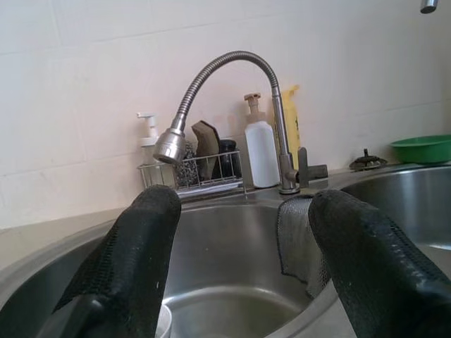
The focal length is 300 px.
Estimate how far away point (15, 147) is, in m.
0.57
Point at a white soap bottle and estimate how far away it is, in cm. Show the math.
Position in the image: (258, 133)
Endpoints: (252, 94), (267, 187)
Span in pixels = sqrt((267 - 252)^2 + (187 - 94)^2) = 94 px
Real span ≈ 18.5 cm
Distance from the camera = focal length * real span / span in pixels = 300 * 18.5 / 94 = 59.0 cm
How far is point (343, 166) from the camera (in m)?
0.67
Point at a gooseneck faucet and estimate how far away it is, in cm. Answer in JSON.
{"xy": [170, 147], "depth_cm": 37.2}
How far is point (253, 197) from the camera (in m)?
0.54
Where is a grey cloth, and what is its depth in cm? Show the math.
Position in the image: (303, 262)
Endpoints: (288, 200), (310, 296)
Span in pixels = sqrt((310 - 288)^2 + (296 - 200)^2) = 98 px
Real span ≈ 14.0 cm
Distance from the camera = focal length * real span / span in pixels = 300 * 14.0 / 98 = 42.9 cm
